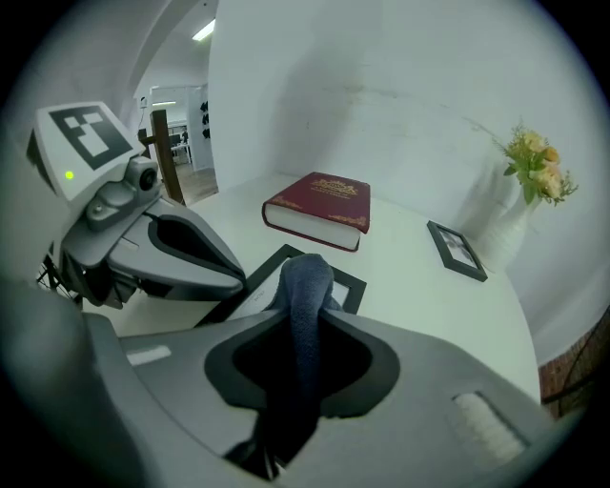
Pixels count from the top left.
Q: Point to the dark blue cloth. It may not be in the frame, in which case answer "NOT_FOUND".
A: <306, 280>
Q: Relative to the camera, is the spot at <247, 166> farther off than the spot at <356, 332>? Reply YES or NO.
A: YES
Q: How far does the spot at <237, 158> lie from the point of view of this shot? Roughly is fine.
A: ~556 mm
